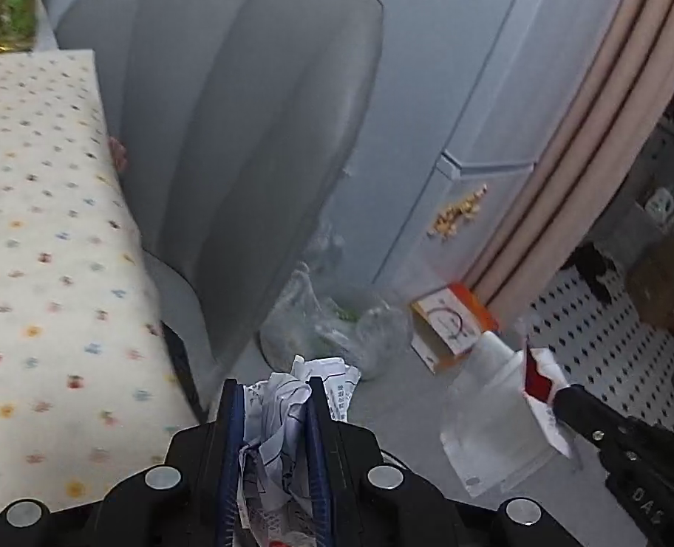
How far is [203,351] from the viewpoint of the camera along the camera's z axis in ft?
1.871

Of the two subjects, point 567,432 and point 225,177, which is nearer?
point 567,432

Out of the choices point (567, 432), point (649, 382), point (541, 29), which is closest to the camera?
point (567, 432)

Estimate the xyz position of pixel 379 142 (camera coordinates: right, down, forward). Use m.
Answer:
(0.110, -0.320, 1.088)

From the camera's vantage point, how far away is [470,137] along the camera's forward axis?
2.952 feet

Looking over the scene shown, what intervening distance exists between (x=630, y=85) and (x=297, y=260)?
41.82 inches

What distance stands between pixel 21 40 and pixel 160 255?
38.3 cm

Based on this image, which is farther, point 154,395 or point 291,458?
point 154,395

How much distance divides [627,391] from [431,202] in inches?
55.00

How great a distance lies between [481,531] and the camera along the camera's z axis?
0.230 ft

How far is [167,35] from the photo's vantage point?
0.526m

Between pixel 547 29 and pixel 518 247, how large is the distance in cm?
71.3

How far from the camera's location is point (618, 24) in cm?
90.1

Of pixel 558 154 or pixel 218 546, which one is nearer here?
pixel 218 546

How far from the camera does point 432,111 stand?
3.114 feet

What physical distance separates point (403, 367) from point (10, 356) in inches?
46.58

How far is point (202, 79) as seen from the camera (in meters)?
0.547

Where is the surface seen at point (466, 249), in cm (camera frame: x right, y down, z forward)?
(38.7, -7.2, 131.5)

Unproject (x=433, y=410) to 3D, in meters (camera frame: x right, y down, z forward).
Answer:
(0.276, 0.376, 1.212)

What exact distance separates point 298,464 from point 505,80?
89.2cm

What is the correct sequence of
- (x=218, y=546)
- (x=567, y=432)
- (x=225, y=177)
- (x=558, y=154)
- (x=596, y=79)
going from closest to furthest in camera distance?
(x=218, y=546), (x=567, y=432), (x=225, y=177), (x=596, y=79), (x=558, y=154)

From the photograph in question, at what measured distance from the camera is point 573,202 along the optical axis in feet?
3.807

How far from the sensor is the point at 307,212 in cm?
46.2
